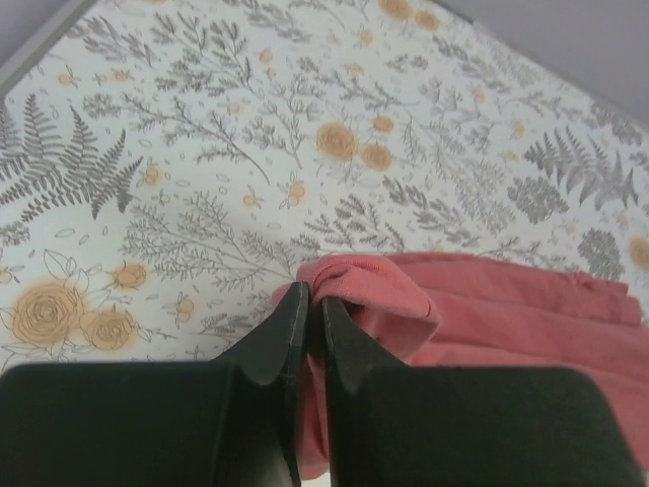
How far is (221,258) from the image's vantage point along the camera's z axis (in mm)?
306

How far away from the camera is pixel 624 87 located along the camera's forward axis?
1.633 feet

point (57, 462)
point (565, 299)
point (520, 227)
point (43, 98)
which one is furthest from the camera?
point (520, 227)

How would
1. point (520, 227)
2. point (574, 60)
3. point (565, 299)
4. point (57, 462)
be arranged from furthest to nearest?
point (574, 60)
point (520, 227)
point (565, 299)
point (57, 462)

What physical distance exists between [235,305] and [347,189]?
0.14 m

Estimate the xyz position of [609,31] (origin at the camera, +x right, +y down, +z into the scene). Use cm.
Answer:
(33.7, -24.7, 45.2)

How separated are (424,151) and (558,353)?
0.702 ft

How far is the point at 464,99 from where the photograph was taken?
42.7 centimetres

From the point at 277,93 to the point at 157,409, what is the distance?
0.37 meters

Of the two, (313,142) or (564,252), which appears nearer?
(313,142)

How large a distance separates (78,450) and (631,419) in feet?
0.14

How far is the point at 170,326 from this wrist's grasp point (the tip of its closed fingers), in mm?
172

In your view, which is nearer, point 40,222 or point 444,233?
point 40,222

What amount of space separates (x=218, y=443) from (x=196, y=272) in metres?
0.27

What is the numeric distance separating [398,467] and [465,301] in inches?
11.87

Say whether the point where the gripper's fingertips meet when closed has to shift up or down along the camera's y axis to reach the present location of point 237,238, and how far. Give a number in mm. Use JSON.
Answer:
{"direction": "up", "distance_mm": 25}

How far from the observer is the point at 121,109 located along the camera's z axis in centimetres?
32.2

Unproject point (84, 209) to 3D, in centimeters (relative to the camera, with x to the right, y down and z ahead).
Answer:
(-17.1, -2.8, 29.0)

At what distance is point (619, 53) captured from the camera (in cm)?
46.7

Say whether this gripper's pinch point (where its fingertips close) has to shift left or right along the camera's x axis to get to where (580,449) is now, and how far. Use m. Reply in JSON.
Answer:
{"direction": "right", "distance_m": 0.021}

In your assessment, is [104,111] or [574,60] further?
[574,60]

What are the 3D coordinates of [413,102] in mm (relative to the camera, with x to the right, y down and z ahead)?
(99, -147, 406)

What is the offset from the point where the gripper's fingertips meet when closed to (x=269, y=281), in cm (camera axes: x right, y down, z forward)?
(-3.5, 0.9, 16.1)

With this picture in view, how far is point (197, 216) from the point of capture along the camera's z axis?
12.24 inches

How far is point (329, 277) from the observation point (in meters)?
0.14

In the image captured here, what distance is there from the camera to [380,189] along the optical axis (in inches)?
14.30

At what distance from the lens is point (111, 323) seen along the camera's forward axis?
272 millimetres
